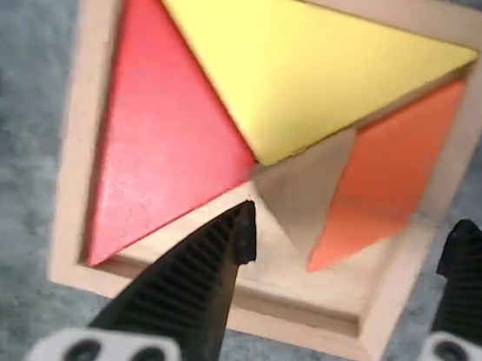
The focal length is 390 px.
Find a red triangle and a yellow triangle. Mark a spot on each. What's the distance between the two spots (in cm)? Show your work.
Red triangle: pixel (174, 153), depth ≈ 13.0 cm
Yellow triangle: pixel (298, 69), depth ≈ 11.8 cm
Difference in the image plane ≈ 4.7 cm
Depth difference = 13.0 − 11.8 = 1.2 cm
Total distance = √(difference in the image plane² + depth difference²) = √(4.7² + 1.2²) = 4.9 cm
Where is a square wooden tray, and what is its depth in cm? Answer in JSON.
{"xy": [342, 309], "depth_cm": 14.3}
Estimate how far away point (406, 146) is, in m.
0.121
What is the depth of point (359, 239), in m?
0.132
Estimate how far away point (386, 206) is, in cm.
12.7
